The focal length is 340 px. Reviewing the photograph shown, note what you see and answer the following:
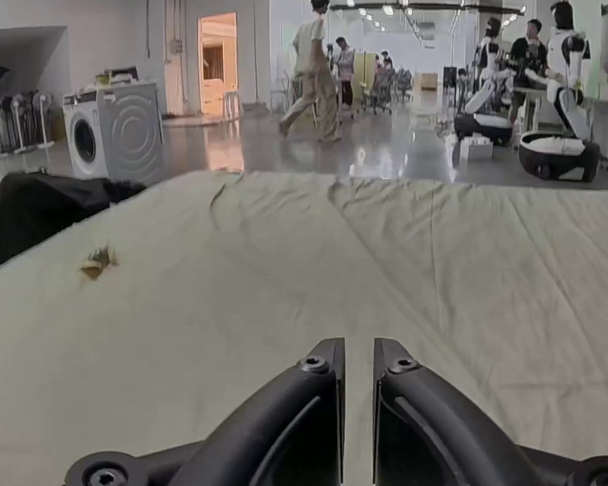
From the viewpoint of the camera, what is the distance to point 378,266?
59.3 cm

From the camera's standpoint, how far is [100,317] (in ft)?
1.630

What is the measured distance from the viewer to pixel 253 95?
6.620m

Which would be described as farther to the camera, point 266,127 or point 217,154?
point 266,127

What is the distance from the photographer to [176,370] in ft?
1.326

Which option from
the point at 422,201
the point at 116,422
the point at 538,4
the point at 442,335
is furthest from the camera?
the point at 538,4

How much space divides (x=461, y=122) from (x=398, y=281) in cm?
369.7

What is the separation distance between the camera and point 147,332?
47.0 cm

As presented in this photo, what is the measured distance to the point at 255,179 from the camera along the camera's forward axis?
43.91 inches

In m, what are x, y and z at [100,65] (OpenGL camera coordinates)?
(-4.331, 3.373, -5.694)

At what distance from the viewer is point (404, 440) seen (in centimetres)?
7.6

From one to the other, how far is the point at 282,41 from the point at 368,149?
4.139m

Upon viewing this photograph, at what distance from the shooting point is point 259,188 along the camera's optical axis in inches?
40.18

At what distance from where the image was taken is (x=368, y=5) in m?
5.750

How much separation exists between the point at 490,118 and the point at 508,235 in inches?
140.20

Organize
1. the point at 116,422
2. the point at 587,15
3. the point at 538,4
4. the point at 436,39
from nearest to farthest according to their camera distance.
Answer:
the point at 116,422 → the point at 587,15 → the point at 538,4 → the point at 436,39

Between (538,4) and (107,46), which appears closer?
(538,4)

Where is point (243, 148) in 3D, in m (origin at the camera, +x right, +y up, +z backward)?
(-0.797, 1.185, -4.284)

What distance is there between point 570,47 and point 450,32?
4660mm

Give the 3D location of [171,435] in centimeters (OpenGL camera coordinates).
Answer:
(-14.4, -20.5, -31.9)

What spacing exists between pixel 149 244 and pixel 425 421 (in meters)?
0.754

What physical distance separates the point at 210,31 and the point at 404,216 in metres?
7.463
